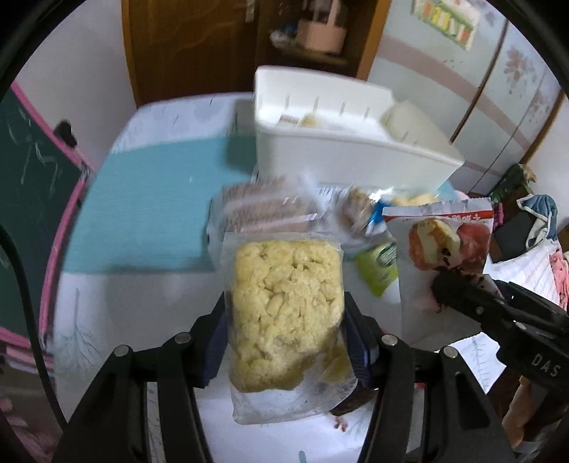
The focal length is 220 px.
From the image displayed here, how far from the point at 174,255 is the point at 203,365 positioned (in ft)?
0.539

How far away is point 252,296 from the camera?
0.322 ft

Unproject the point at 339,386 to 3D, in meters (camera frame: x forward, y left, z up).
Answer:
(0.095, -0.030, -0.077)

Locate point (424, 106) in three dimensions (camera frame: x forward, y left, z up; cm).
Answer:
(77.3, -70.9, 67.9)

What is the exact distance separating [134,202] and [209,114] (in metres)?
0.229

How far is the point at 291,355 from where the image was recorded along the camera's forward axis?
87 mm

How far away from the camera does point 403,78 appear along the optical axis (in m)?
0.650

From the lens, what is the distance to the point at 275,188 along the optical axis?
0.198 metres

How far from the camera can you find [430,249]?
0.120 metres

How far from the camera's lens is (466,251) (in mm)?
102

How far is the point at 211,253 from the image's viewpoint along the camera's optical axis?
7.56 inches

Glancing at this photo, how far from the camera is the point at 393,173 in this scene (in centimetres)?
25.4

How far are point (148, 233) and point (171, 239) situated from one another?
3.2 cm

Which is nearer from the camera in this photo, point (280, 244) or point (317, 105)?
point (280, 244)

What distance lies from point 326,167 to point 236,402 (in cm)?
24.2

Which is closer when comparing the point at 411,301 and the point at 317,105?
the point at 411,301

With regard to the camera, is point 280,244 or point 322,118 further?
point 322,118
